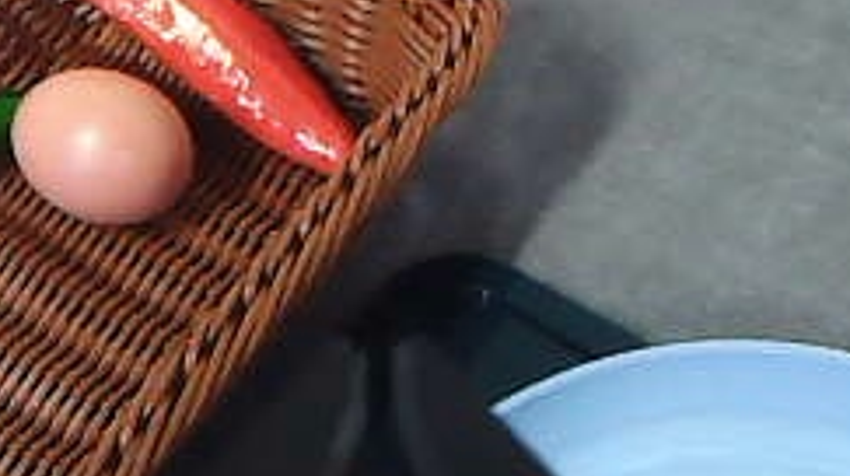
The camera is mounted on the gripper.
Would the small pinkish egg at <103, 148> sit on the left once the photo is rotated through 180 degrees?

no

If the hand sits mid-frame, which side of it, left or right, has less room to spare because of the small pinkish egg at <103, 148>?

left

